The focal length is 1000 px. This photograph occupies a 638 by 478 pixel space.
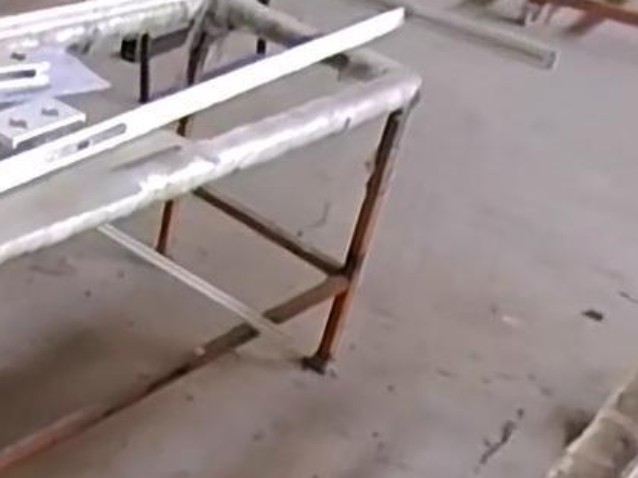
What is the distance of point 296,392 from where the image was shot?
261.8 centimetres

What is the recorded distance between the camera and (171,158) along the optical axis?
172.9 cm

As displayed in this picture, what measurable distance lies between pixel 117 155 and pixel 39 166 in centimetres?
14.3

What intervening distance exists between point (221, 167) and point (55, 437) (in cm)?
62.8

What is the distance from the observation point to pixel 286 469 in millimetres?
2375

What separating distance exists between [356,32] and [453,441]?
1.022 metres

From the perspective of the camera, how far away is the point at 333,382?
8.878ft

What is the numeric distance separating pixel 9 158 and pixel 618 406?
0.948 m

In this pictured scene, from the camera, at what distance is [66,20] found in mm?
2223

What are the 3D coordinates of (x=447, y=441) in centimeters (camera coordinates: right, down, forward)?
(29.4, 50.1, 260.5)

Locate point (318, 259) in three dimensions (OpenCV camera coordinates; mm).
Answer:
(-13, 51, 2532)

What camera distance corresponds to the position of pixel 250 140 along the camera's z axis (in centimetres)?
185.9

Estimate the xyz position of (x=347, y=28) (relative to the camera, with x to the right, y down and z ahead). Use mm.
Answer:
(46, -464, 2331)

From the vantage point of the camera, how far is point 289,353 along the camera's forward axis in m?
2.766

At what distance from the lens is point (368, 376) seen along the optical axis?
108.48 inches

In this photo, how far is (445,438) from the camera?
102.85 inches
